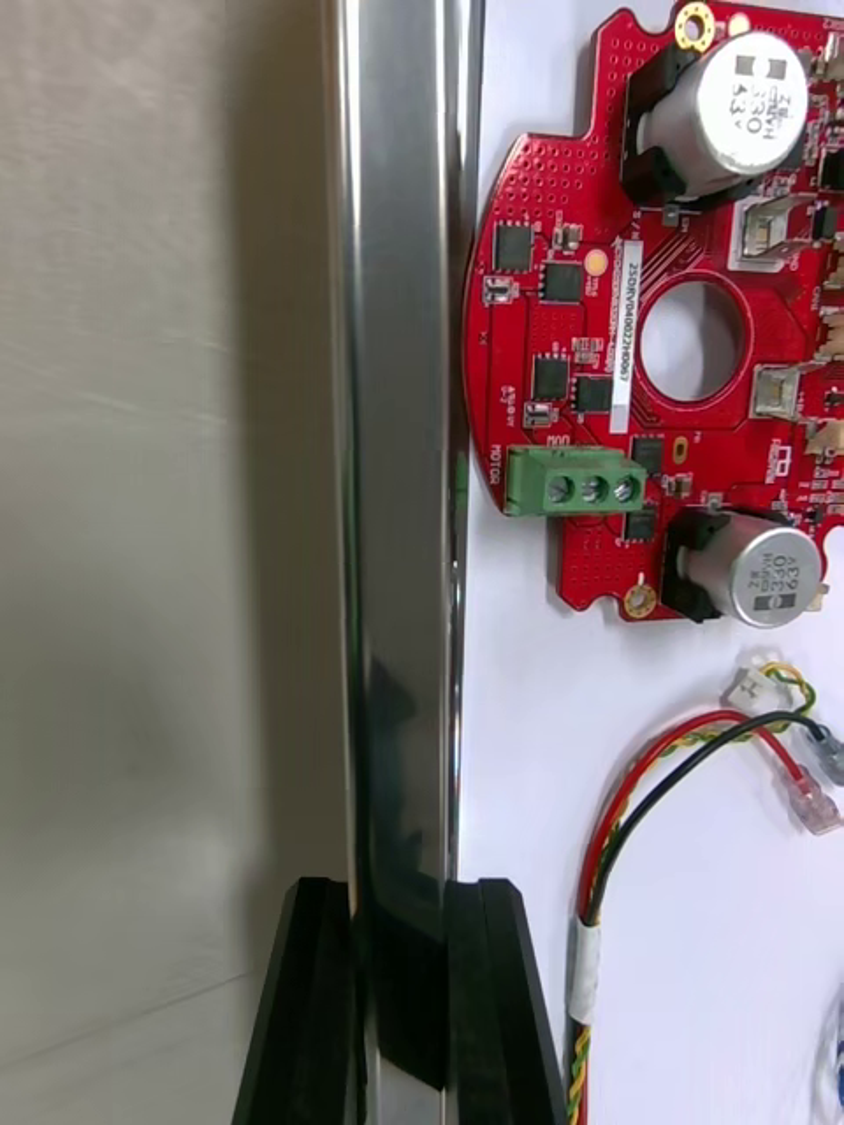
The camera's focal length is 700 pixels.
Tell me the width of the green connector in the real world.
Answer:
1.1 cm
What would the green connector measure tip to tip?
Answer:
2.2 cm
